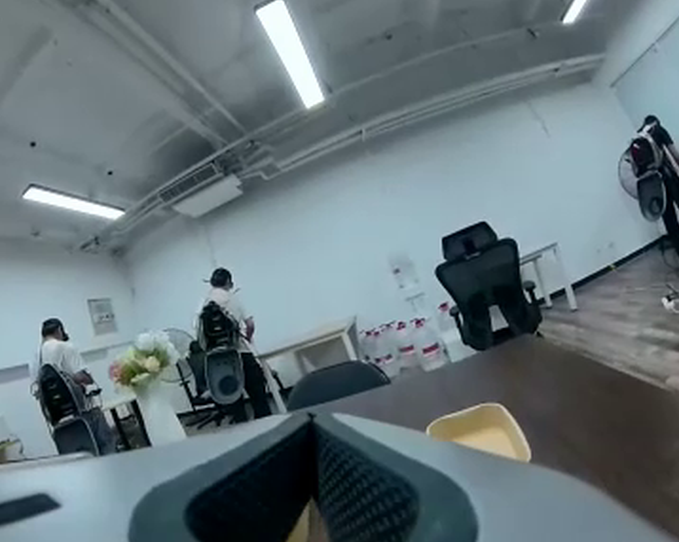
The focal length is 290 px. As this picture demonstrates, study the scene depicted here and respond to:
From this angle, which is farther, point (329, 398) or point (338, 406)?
point (329, 398)

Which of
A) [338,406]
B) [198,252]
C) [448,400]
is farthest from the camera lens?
[198,252]

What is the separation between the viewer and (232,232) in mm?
3767

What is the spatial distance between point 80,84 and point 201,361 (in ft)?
10.291

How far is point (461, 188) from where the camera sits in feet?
10.727

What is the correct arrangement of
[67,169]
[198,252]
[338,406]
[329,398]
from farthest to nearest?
[198,252] > [67,169] > [329,398] > [338,406]

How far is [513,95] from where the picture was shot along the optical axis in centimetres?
321.6

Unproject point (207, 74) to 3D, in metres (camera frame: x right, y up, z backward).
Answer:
(-1.269, 1.945, -2.325)

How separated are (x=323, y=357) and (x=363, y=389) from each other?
102.15 inches

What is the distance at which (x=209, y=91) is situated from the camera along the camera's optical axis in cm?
252.6

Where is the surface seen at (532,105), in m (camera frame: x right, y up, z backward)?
(2.600, 2.201, -3.164)

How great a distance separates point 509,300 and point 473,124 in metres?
2.725

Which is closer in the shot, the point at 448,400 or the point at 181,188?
the point at 448,400

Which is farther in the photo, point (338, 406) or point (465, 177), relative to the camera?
point (465, 177)

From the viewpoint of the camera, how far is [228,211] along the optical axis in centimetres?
379.6

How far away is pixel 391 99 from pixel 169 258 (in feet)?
12.557

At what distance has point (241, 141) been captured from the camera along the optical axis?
2.677 metres

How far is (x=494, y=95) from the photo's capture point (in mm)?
3256

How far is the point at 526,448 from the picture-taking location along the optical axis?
0.840 feet

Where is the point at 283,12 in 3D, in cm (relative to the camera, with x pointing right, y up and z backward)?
(-31.9, 160.4, -139.4)

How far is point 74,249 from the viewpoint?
3027mm

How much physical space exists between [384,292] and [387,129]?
6.292 feet

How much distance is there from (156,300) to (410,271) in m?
3.671
